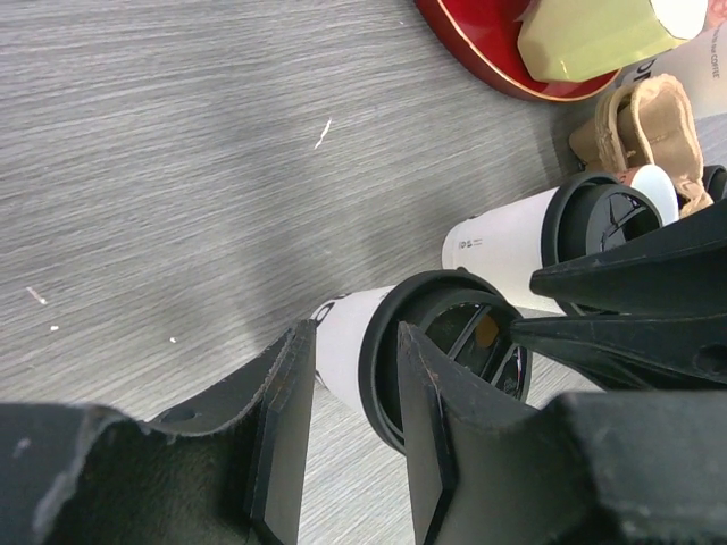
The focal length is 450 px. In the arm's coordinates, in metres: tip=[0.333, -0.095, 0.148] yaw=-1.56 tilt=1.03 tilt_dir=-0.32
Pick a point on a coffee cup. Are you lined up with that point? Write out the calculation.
Coffee cup: pixel (452, 305)
Going straight down, the gripper lands at: (250, 319)
Error right in the picture ≈ 0.054 m
Error up in the picture ≈ 0.008 m
Picture right, in the arm's axes = (cos(yaw), sin(yaw)) = (cos(-1.56), sin(-1.56)) = (0.011, -1.000)
Picture up, in the arm's axes = (-sin(yaw), cos(yaw)) = (1.000, 0.011)
Move = error right * picture right + error up * picture up = 0.054 * (0.011, -1.000) + 0.008 * (1.000, 0.011) = (0.009, -0.054) m
Goal = tip + move = (0.333, -0.095) + (0.009, -0.054) = (0.342, -0.149) m
Length of the move = sqrt(0.009^2 + (-0.054)^2) = 0.055 m
Lined up (within 0.02 m)? 0.055 >= 0.02, so no
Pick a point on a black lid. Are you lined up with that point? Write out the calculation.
Black lid: pixel (594, 215)
Going straight down, the gripper lands at: (250, 319)
Error right in the picture ≈ 0.150 m
Error up in the picture ≈ 0.056 m
Picture right, in the arm's axes = (cos(yaw), sin(yaw)) = (cos(-1.56), sin(-1.56)) = (0.011, -1.000)
Picture up, in the arm's axes = (-sin(yaw), cos(yaw)) = (1.000, 0.011)
Move = error right * picture right + error up * picture up = 0.150 * (0.011, -1.000) + 0.056 * (1.000, 0.011) = (0.058, -0.149) m
Goal = tip + move = (0.333, -0.095) + (0.058, -0.149) = (0.391, -0.244) m
Length of the move = sqrt(0.058^2 + (-0.149)^2) = 0.160 m
Lined up (within 0.02 m)? 0.160 >= 0.02, so no
